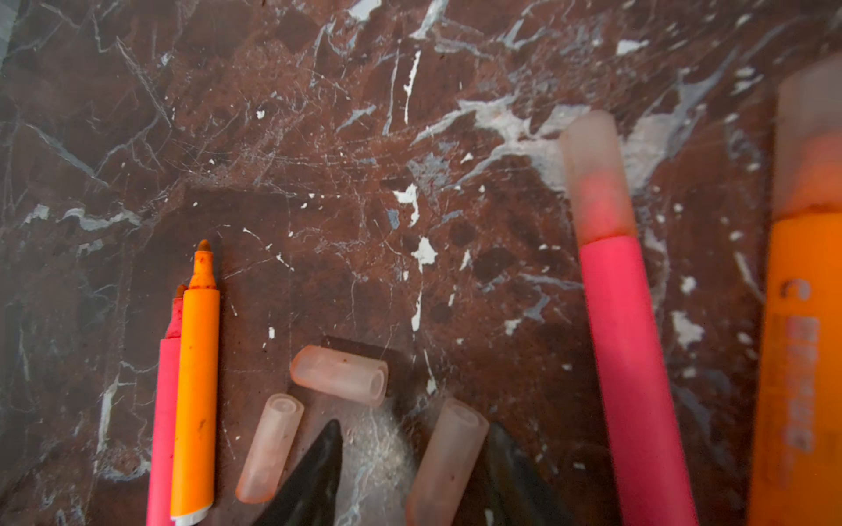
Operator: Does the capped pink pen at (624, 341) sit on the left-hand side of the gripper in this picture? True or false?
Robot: false
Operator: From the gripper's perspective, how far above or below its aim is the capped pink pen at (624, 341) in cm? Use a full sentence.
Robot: Looking through the wrist camera, the vertical separation between the gripper's forward line and the capped pink pen at (624, 341) is 3.5cm up.
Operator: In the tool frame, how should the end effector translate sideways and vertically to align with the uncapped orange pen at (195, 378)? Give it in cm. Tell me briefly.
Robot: You'd move 10.0cm to the left and 2.0cm down.
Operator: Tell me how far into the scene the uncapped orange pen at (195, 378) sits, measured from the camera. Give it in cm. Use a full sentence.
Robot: The distance between the lens and the uncapped orange pen at (195, 378) is 14.0cm.
